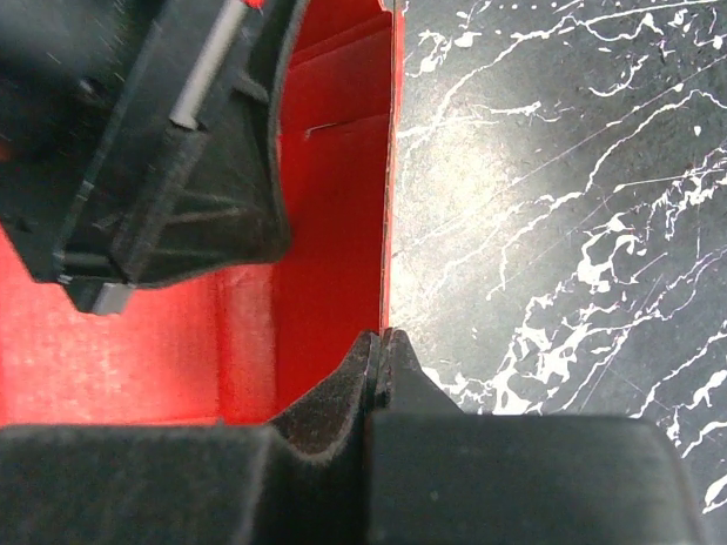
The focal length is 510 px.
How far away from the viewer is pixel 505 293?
253mm

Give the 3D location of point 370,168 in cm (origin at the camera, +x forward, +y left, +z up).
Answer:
(15.4, -0.2, 3.1)

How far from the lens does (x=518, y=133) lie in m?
0.244

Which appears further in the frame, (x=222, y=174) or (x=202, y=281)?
(x=202, y=281)

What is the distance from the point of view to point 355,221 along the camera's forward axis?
15.9 centimetres

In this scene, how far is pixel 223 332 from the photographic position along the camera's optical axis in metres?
0.214

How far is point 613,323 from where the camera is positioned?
0.271m

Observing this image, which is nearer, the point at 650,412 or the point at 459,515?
the point at 459,515

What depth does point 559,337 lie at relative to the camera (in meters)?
0.264

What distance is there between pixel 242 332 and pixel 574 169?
0.180 m

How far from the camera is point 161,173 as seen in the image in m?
0.116

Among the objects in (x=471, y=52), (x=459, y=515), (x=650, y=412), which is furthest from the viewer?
(x=650, y=412)

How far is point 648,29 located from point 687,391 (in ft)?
0.683

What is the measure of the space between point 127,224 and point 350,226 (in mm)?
65

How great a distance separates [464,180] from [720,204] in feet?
0.538

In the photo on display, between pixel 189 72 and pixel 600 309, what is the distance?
0.239 metres

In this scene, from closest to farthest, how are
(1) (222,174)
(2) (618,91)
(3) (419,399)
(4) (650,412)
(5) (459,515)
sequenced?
(5) (459,515)
(3) (419,399)
(1) (222,174)
(2) (618,91)
(4) (650,412)

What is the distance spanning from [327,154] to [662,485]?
0.148m

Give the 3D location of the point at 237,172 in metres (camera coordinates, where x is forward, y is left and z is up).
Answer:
(0.154, 0.037, 0.030)

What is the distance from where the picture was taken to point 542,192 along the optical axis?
0.250 meters

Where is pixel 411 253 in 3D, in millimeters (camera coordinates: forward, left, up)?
(239, -23, 9)

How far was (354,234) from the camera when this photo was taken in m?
0.160

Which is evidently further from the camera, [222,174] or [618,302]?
[618,302]
